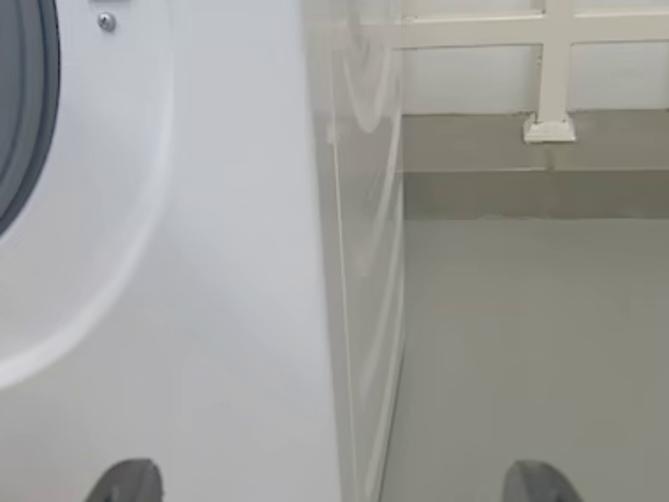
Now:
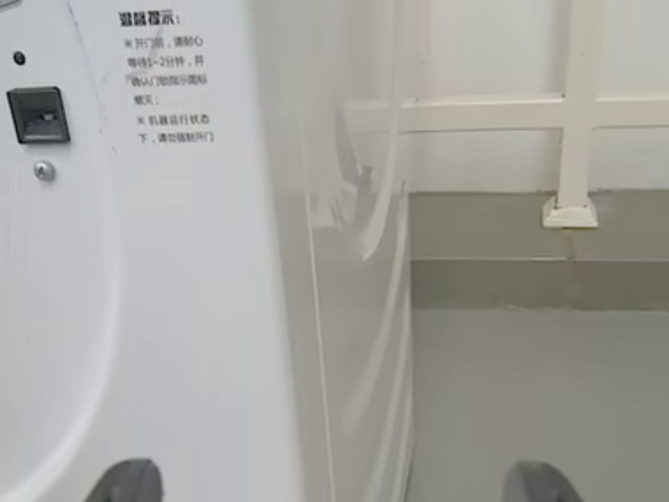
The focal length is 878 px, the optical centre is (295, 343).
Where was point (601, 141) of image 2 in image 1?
[579, 58]
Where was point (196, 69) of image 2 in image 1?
out of view
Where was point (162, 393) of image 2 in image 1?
[207, 220]
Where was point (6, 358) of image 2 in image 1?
[65, 200]
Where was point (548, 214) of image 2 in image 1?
[528, 129]
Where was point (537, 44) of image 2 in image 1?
out of view
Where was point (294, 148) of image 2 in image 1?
out of view
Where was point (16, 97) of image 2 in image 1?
out of view
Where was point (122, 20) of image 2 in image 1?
out of view
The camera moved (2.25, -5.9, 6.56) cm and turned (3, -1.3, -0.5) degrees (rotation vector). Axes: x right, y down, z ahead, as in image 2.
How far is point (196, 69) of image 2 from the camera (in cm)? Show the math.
Same point in image 1: out of view, so can't triangulate
Estimated depth ~ 29.3 cm
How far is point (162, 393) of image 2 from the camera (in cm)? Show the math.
Same point in image 1: (207, 220)
Lens distortion: small
With the camera's turn undone = (207, 220) rotated by (-3, 1.3, 0.5) degrees = (228, 266)
Disparity in y = 266 - 393 = -127 px
Pixels from centre = 266 - 343 = -77 px
Depth = (focal length * move down - pixels from centre * move ahead) / disparity = (878 * (-5.9) - (-77) * 6.56) / (-127) = (-5180.2 - (-505.12)) / (-127) = -4675.08 / (-127) = 36.8 cm
